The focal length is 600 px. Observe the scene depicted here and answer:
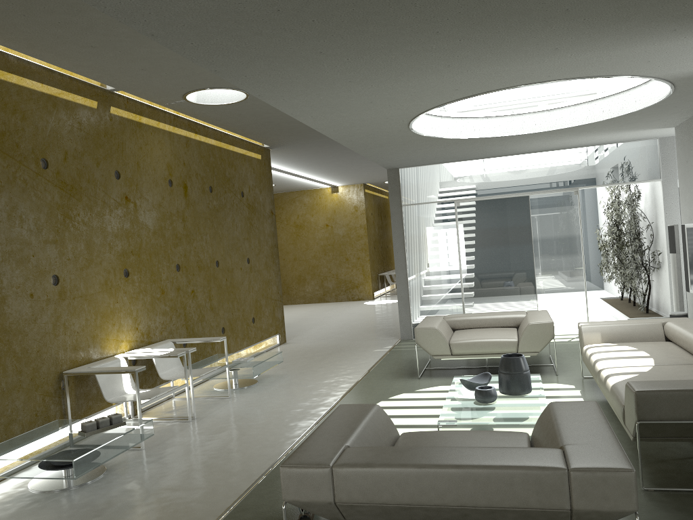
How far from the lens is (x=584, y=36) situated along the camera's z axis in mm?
3731

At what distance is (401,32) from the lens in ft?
11.1

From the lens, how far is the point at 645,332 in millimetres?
5650

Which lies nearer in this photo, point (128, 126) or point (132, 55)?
point (132, 55)

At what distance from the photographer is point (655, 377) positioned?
166 inches

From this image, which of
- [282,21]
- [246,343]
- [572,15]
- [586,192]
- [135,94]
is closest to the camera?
[282,21]

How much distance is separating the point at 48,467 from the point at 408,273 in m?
6.23

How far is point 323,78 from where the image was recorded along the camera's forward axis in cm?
417

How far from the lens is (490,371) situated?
6.76m

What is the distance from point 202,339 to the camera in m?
6.45

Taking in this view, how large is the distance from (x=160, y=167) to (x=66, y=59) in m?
1.94

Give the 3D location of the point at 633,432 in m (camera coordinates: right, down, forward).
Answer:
(1.69, 1.01, 3.54)

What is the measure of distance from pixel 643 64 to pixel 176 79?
414 centimetres

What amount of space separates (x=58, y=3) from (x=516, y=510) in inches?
161

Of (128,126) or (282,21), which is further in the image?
(128,126)

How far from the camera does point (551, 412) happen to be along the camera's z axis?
10.4 ft

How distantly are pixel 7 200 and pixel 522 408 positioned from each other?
14.1ft

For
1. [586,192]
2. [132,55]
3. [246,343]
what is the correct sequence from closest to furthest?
[132,55]
[246,343]
[586,192]

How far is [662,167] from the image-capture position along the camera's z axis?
8444mm

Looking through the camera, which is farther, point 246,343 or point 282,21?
point 246,343

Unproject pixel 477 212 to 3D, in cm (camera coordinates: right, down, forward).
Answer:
(198, -72, 909)

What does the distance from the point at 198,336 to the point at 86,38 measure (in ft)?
12.6

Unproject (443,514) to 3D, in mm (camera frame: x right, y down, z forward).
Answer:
(415, 1086, 2565)
